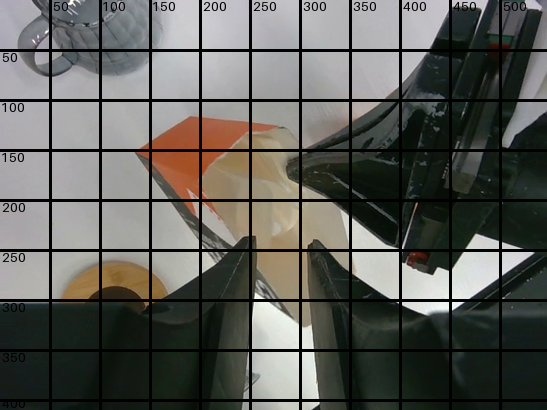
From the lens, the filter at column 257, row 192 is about 196 mm away.
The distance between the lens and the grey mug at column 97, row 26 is 278 mm.
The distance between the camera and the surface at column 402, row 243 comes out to 168 mm.
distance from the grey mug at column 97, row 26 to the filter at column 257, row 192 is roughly 216 mm
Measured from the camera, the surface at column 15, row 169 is 356 mm away.
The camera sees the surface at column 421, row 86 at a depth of 99 mm.
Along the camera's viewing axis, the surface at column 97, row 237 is 376 mm out.
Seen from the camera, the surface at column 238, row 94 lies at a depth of 387 mm.
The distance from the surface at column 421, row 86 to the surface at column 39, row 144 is 398 mm.
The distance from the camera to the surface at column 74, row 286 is 367 mm.
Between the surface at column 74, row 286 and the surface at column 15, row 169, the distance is 141 mm.
